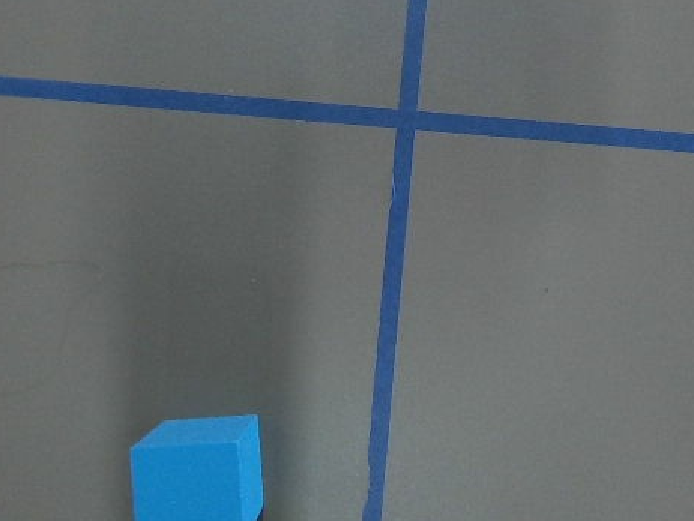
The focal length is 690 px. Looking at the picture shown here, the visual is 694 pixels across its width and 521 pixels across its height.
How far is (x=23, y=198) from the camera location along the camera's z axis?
37.5 centimetres

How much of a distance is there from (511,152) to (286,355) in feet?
0.532

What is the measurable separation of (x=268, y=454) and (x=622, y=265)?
215mm

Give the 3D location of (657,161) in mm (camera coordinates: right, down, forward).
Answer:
(167, -53, 363)

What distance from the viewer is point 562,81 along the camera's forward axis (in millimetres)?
364

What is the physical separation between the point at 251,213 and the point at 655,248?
0.715 feet

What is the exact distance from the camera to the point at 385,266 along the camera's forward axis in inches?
14.55

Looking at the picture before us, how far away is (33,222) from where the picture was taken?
37.6 centimetres

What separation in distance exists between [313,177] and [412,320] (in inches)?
3.65

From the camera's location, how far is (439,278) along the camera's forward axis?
0.369m

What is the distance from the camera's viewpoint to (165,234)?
14.70 inches

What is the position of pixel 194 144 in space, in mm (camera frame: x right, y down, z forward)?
(-80, -61, 372)

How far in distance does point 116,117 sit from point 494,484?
0.920 ft

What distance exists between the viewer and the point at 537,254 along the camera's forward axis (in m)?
0.367

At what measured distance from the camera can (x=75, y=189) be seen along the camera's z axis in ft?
1.229

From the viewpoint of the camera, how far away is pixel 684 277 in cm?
36.4

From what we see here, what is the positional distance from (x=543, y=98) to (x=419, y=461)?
20.6 cm

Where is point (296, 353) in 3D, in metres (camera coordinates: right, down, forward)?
(-0.026, 0.050, 0.372)
